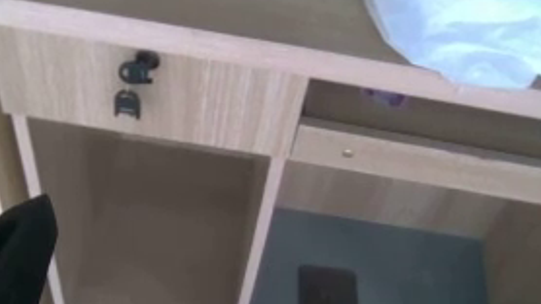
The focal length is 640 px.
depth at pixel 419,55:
545 mm
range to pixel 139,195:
1138 mm
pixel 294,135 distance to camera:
644 mm
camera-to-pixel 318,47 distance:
559 mm
